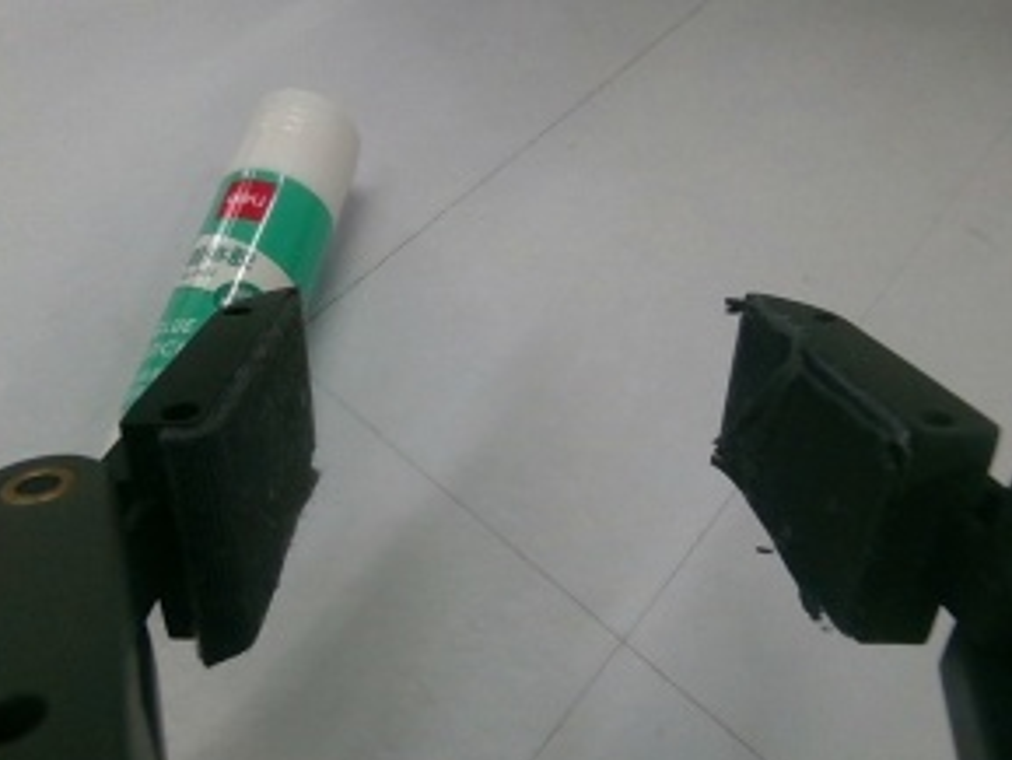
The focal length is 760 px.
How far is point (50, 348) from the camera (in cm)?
15.9
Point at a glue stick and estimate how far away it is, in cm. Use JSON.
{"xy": [285, 183], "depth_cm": 15.3}
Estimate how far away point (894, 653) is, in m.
0.14
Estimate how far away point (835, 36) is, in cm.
22.6
